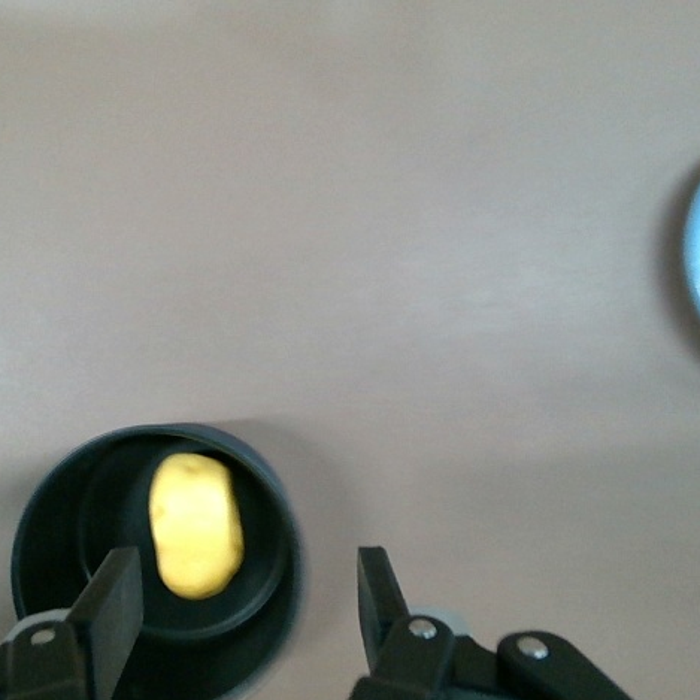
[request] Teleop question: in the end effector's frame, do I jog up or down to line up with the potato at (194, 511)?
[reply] Down.
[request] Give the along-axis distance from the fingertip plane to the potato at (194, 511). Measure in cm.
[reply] Approximately 20.7 cm.
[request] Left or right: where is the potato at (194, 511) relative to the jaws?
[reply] Left.
